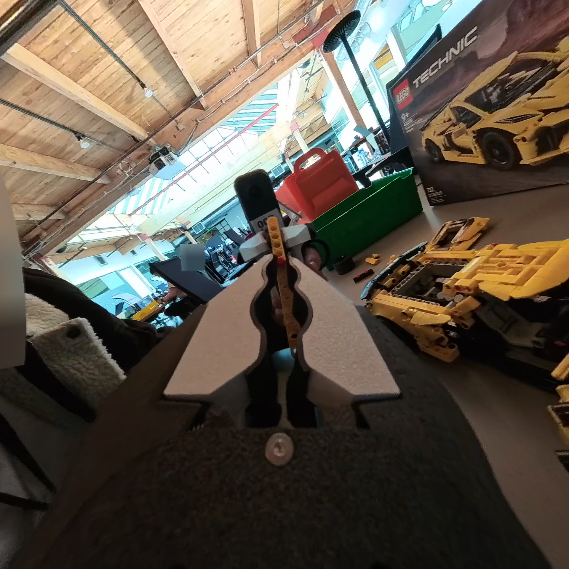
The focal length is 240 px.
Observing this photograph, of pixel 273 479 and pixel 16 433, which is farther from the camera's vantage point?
pixel 16 433

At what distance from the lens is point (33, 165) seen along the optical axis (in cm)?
322.6

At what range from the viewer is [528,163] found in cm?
35.5

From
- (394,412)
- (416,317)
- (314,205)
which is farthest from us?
(314,205)

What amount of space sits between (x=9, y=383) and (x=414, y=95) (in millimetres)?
740

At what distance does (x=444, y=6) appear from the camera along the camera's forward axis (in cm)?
385.5

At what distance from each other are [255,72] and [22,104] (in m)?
3.43

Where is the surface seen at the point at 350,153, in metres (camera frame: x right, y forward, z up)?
(1.083, 3.940, 2.155)

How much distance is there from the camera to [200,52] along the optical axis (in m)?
3.60

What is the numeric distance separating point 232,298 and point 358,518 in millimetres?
76

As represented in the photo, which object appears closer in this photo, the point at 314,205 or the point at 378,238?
the point at 378,238

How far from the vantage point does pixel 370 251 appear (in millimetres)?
547

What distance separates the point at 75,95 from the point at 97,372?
4029 millimetres

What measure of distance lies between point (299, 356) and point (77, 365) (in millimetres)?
352

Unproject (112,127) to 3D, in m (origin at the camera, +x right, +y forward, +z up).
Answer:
(-2.757, 3.819, 2.515)

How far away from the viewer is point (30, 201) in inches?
161.01

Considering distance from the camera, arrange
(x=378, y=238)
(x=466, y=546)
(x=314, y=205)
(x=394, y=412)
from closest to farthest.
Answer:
(x=466, y=546)
(x=394, y=412)
(x=378, y=238)
(x=314, y=205)

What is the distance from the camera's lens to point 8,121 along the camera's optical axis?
111.30 inches

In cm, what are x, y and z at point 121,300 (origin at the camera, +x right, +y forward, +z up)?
(-317.0, 465.6, -32.1)

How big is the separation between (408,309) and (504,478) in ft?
0.40

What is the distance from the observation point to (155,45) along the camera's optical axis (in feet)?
10.20

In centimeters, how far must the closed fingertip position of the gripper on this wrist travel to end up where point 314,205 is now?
102.0

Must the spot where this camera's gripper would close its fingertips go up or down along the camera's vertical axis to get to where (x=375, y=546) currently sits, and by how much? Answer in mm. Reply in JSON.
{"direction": "down", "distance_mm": 57}

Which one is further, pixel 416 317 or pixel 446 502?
pixel 416 317

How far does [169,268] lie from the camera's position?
1203mm

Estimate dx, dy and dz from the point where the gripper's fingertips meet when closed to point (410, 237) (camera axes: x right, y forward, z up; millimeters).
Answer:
(257, 335, 81)

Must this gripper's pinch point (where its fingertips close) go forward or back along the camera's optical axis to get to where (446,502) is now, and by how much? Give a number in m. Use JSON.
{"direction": "back", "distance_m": 0.110}
